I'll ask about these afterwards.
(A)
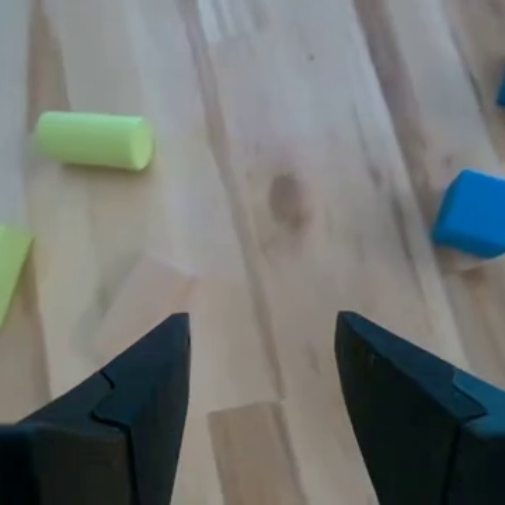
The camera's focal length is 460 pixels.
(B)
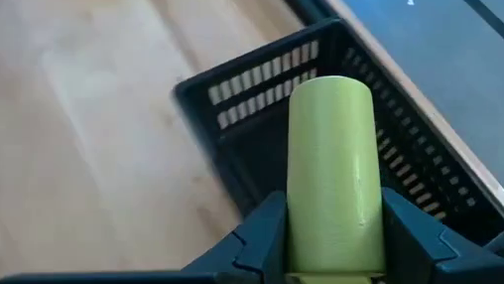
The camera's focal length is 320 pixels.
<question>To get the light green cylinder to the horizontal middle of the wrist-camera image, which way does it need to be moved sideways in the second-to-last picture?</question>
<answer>Right</answer>
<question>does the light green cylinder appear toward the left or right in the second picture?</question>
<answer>Right</answer>
